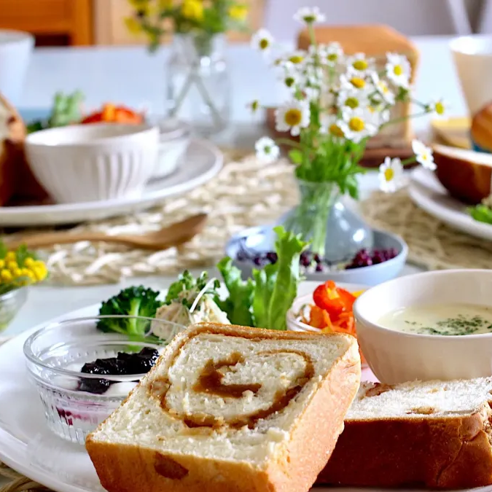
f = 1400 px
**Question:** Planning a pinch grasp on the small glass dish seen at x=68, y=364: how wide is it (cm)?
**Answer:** 6.5 centimeters

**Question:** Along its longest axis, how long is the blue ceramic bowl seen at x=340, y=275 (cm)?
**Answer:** 10.6 centimeters

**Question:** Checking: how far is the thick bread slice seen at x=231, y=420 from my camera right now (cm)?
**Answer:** 58.9 centimeters

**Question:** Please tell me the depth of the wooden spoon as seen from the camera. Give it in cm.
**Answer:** 90.9 centimeters

